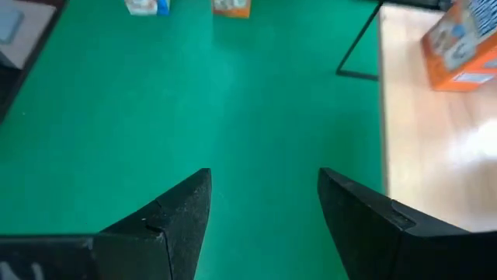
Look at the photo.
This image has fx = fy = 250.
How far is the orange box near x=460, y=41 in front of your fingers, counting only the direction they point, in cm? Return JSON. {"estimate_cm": 16.8}
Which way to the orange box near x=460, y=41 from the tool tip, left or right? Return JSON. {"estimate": "right"}
